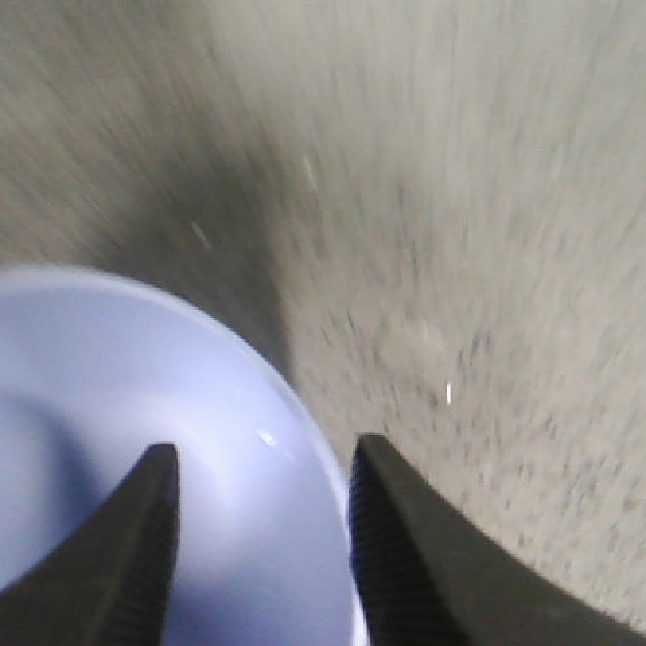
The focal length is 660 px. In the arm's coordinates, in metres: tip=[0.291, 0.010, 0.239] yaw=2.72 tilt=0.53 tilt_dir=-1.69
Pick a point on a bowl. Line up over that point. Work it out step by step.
Bowl: pixel (78, 473)
Going straight down, the gripper lands at: (307, 461)
Offset right in the picture ≈ -0.088 m
Offset up in the picture ≈ -0.007 m
Picture right, in the arm's axes = (cos(yaw), sin(yaw)) = (cos(2.72), sin(2.72)) = (-0.912, 0.409)
Picture up, in the arm's axes = (-sin(yaw), cos(yaw)) = (-0.409, -0.912)
Move = offset right * picture right + offset up * picture up = -0.088 * (-0.912, 0.409) + (-0.007) * (-0.409, -0.912) = (0.083, -0.030) m
New position = tip + move = (0.291, 0.010) + (0.083, -0.030) = (0.374, -0.020) m
Distance to move = sqrt(0.083^2 + (-0.030)^2) = 0.088 m
Already lined up (within 0.02 m)? 0.088 >= 0.02, so no
